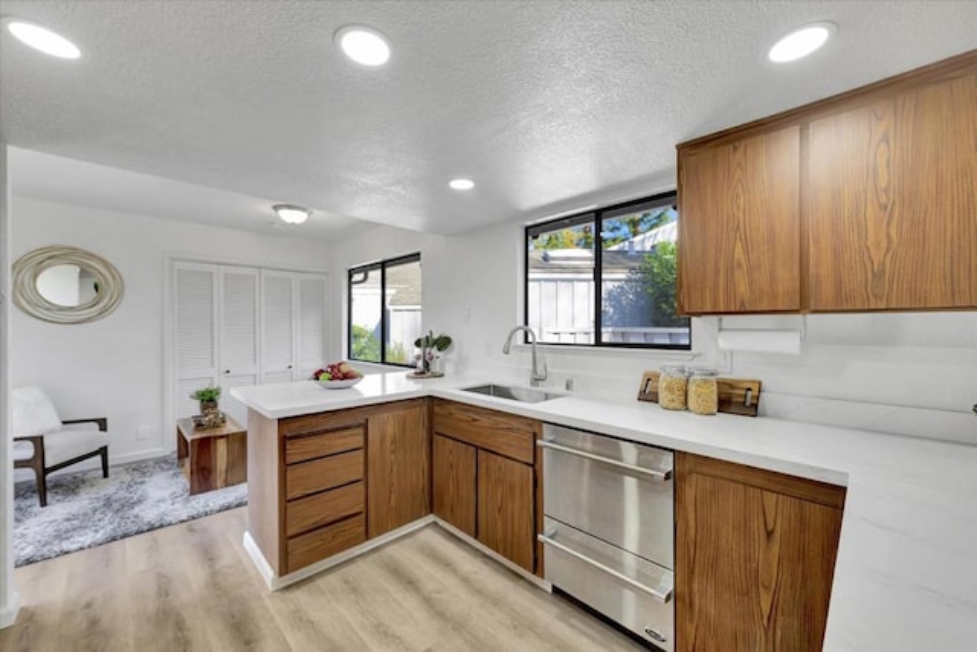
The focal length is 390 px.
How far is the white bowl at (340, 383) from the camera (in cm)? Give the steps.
Endpoints: (317, 384), (362, 379)
Physical size: about 27.5 cm
Size in the image = sqrt((362 - 317)^2 + (384 - 379)^2) = 45 px
Distance = focal length * physical size / size in the image = 390 * 27.5 / 45 = 238.3 cm
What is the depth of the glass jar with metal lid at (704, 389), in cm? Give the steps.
Endpoints: (703, 369), (703, 415)
Physical size: about 21.7 cm
Size in the image = 415 - 369 = 46 px
Distance = focal length * physical size / size in the image = 390 * 21.7 / 46 = 184.0 cm
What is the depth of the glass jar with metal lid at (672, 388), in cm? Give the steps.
Endpoints: (672, 365), (671, 410)
Physical size: about 22.4 cm
Size in the image = sqrt((672 - 671)^2 + (410 - 365)^2) = 45 px
Distance = focal length * physical size / size in the image = 390 * 22.4 / 45 = 194.1 cm
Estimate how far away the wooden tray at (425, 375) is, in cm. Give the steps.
Endpoints: (406, 374), (444, 374)
Physical size: about 31.4 cm
Size in the image = 444 - 406 = 38 px
Distance = focal length * physical size / size in the image = 390 * 31.4 / 38 = 322.3 cm
